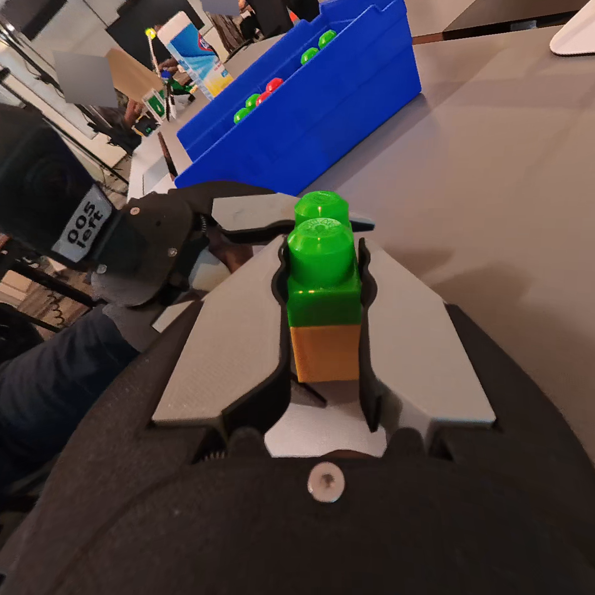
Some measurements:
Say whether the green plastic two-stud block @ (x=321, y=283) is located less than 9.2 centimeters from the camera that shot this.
no

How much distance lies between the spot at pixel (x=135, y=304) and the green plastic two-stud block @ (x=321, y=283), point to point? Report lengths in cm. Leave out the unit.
11.6

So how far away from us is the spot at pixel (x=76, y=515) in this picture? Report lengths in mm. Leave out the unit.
56

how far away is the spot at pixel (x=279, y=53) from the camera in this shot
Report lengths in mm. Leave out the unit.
417

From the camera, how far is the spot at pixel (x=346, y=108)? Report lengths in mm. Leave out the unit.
304

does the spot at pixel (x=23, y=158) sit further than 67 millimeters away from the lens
yes

